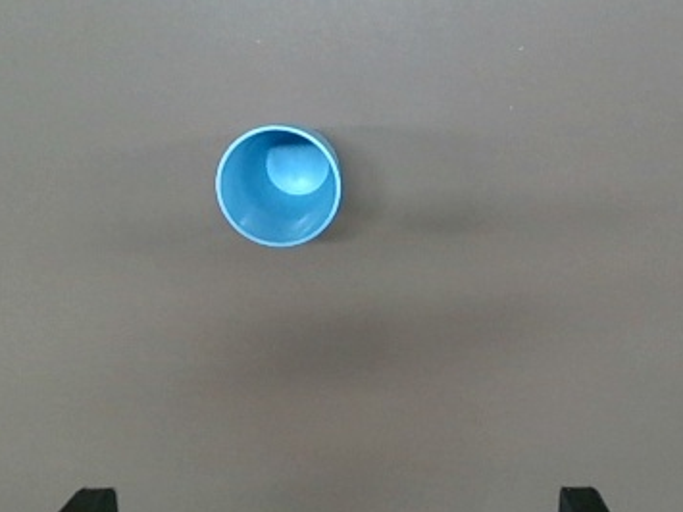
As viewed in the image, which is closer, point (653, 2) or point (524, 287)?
point (653, 2)

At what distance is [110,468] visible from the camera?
2.146ft

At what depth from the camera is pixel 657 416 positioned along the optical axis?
1.989 feet

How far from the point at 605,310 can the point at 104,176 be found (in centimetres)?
40.6

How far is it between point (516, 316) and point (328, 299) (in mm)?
151

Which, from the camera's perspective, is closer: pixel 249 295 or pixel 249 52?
pixel 249 52

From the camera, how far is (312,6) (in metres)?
0.538

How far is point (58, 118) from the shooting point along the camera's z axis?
573 millimetres

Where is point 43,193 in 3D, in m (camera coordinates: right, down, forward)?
(-0.230, -0.049, 0.591)

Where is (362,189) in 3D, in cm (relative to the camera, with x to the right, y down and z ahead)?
(1.7, -5.2, 57.4)

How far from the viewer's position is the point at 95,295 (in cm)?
61.1

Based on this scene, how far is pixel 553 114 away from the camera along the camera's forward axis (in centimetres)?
54.8

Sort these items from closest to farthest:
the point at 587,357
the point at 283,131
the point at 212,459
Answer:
the point at 283,131 → the point at 587,357 → the point at 212,459

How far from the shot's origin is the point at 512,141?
21.92 inches

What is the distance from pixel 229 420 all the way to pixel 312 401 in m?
0.072

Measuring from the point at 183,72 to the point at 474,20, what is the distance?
0.218m

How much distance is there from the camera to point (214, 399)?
2.068 feet

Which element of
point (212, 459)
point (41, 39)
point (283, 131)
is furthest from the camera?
point (212, 459)

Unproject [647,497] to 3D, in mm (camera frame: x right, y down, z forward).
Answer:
(260, 205, 625)

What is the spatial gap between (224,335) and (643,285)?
0.338 m

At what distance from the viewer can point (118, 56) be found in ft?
1.824

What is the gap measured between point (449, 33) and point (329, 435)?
0.339 metres

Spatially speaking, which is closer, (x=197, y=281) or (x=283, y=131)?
(x=283, y=131)
